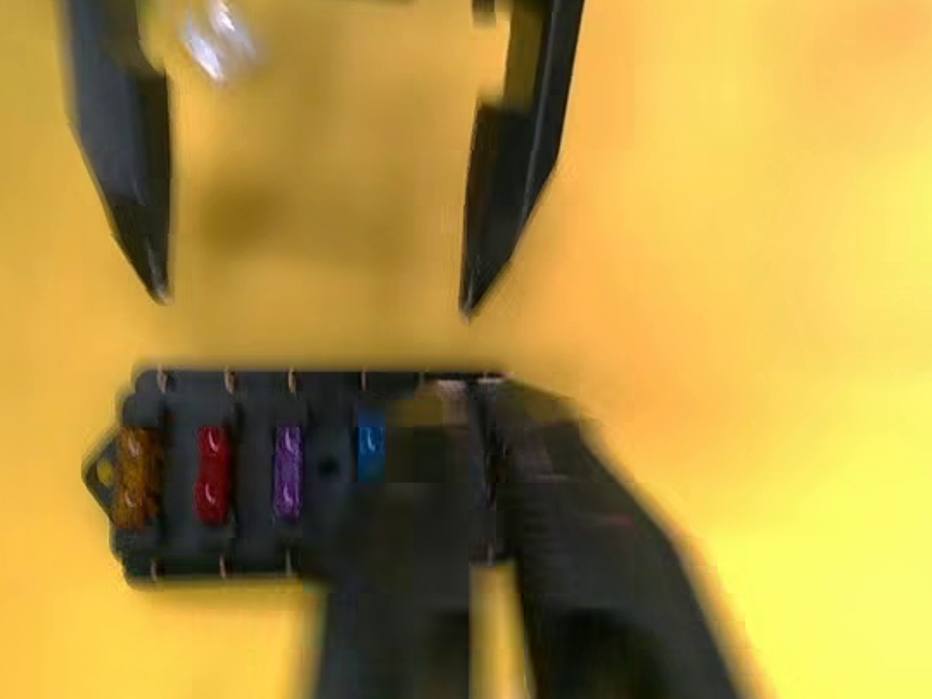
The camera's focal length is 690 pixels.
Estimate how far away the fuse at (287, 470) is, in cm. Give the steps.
Real size ≈ 1.9 cm
Endpoints: (287, 428), (287, 519)
Size in pixels = 519 − 428 = 91 px
Distance = focal length × real size / size in pixels = 690 × 1.9 / 91 = 14.4 cm
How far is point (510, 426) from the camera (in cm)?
8.0
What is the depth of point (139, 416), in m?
0.143
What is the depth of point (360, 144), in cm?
18.6
